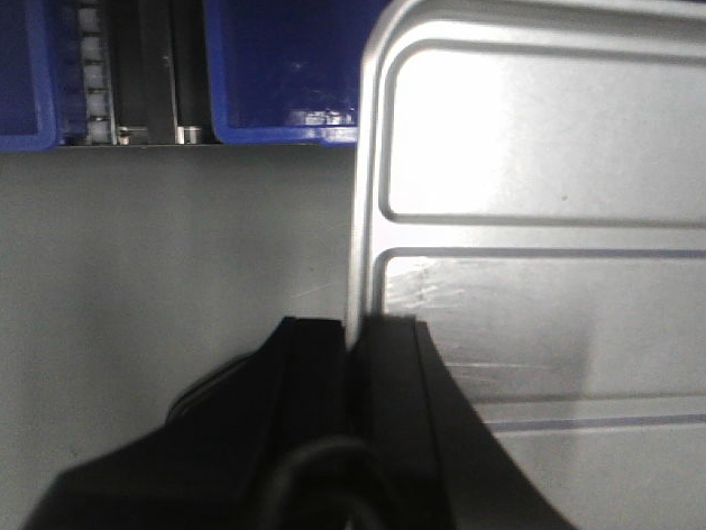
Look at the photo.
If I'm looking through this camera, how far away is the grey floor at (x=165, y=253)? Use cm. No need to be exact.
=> approximately 91 cm
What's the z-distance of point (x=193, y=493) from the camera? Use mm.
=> approximately 59 mm
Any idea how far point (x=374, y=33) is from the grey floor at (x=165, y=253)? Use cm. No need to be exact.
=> approximately 85 cm
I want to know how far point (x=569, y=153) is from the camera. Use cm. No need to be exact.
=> approximately 13 cm
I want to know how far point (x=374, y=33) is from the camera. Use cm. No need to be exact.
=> approximately 12 cm
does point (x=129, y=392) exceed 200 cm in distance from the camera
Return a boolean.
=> false
